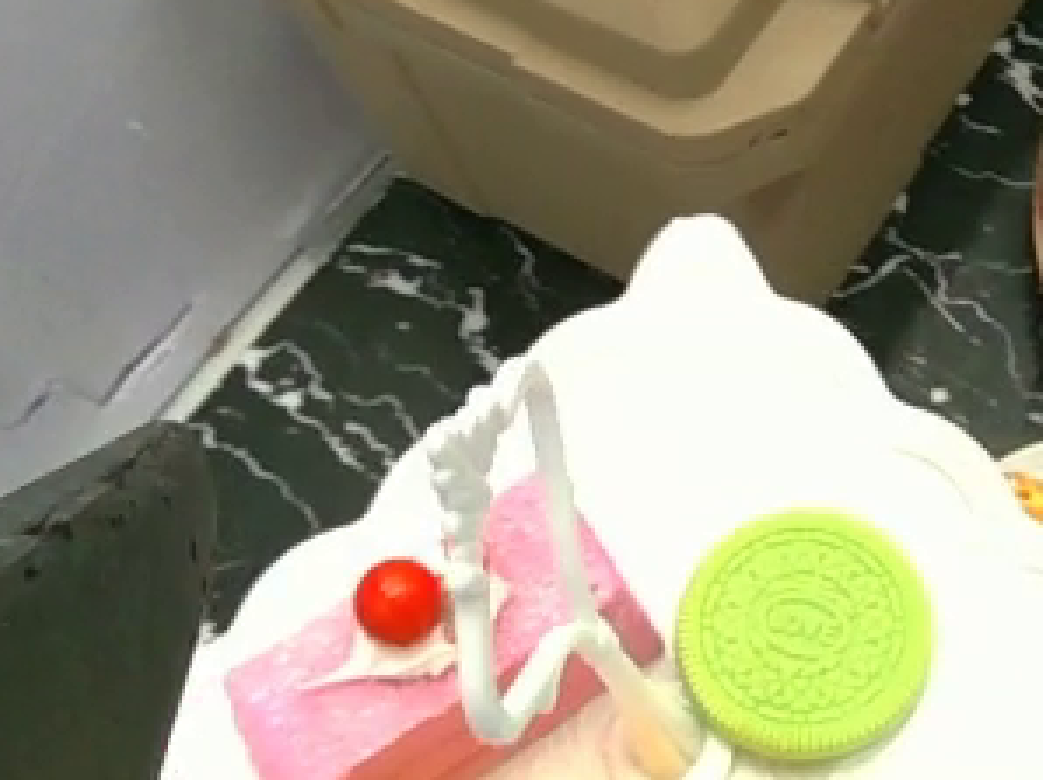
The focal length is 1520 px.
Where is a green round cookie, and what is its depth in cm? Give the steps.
Pixel: (803, 613)
Edge pixels: (677, 636), (929, 636)
Span in the image = 929 - 677 = 252 px
Real span: about 4.3 cm
Distance = focal length * real span / span in the image = 1520 * 4.3 / 252 = 25.9 cm
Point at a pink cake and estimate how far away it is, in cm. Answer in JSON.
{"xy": [362, 743], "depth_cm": 23.3}
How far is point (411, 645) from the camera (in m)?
0.234
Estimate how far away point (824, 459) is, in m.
0.275
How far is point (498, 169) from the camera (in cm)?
57.5
